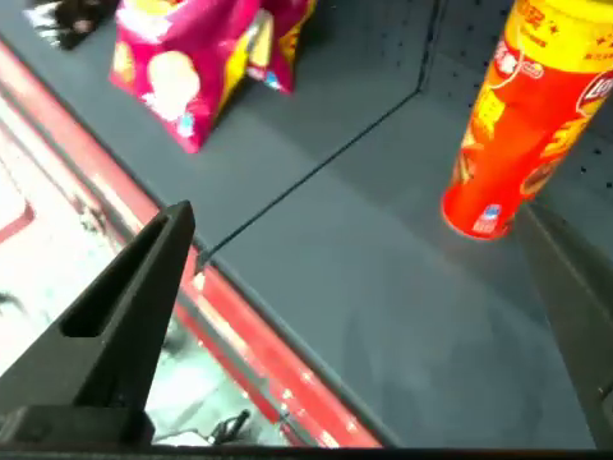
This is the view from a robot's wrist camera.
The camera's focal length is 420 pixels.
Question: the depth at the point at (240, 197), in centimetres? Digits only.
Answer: 38.7

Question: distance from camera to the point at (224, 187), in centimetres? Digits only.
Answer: 39.4

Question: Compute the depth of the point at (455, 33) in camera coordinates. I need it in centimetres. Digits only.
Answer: 39.1

